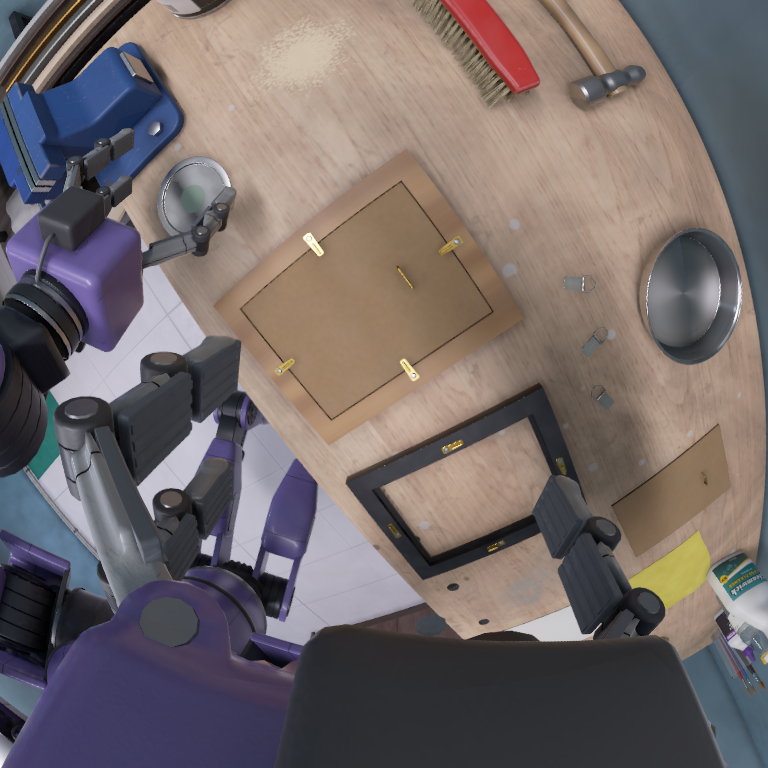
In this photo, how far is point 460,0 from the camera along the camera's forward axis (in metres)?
0.216

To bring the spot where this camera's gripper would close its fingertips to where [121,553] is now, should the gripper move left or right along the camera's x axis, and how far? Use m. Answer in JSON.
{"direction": "left", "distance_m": 0.044}

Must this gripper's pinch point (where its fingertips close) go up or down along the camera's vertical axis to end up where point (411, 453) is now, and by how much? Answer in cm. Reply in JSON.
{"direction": "down", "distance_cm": 4.4}

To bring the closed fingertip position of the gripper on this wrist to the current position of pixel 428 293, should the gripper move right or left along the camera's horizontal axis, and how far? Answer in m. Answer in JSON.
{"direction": "right", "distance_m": 0.038}

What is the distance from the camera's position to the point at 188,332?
1.326 m

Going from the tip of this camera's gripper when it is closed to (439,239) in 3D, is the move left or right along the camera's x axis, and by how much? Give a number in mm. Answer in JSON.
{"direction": "right", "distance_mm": 48}

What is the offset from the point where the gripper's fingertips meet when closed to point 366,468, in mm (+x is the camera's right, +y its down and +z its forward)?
(-24, 67, 299)

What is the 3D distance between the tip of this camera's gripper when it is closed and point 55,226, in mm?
230

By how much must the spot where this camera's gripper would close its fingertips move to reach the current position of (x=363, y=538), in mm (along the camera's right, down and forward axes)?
(-93, 646, 1479)

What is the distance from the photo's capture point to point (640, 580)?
0.521 m

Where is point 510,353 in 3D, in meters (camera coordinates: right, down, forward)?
(0.132, -0.032, 0.394)

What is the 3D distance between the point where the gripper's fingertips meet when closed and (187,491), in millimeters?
80

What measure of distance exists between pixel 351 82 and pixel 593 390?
0.416 metres

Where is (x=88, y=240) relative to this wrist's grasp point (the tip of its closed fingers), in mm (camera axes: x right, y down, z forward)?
(-187, -121, 33)

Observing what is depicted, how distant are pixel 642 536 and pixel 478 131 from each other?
0.589 meters

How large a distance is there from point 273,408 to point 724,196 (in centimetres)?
60.3

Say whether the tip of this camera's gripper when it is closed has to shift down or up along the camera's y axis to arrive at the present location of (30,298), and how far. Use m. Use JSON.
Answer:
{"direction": "up", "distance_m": 0.081}

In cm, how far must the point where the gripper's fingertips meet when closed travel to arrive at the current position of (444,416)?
28.0

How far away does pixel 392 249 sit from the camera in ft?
1.143

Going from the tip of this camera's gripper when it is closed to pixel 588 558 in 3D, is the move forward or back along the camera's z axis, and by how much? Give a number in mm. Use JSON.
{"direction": "back", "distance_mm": 45}
